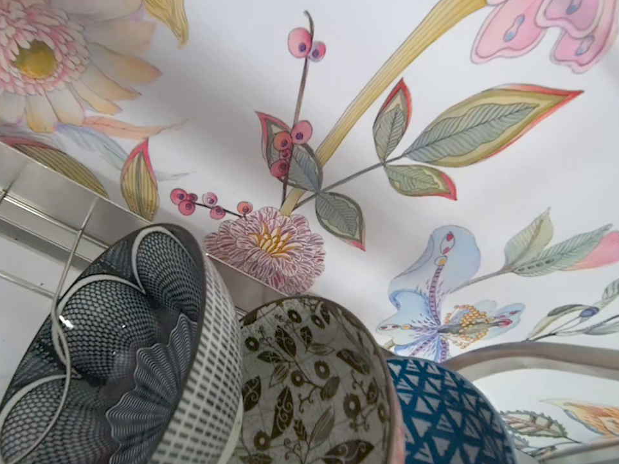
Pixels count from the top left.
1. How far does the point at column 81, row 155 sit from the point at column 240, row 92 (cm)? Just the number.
10.4
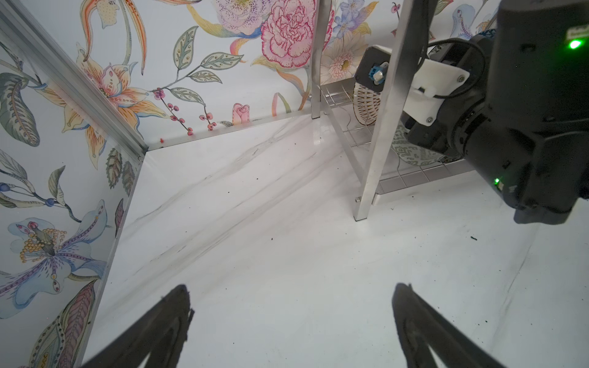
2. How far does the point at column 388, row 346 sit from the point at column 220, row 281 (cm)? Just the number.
24.3
